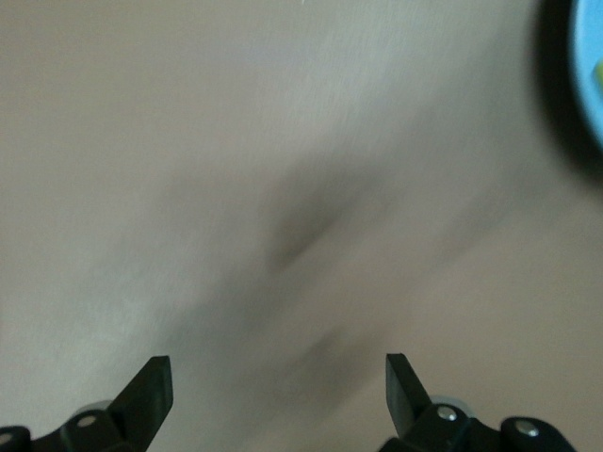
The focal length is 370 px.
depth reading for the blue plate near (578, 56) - 0.165 m
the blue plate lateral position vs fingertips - 0.137 m to the right
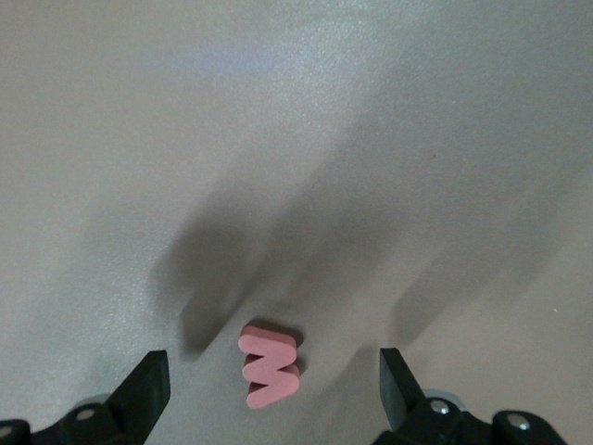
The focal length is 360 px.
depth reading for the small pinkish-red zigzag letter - 0.156 m
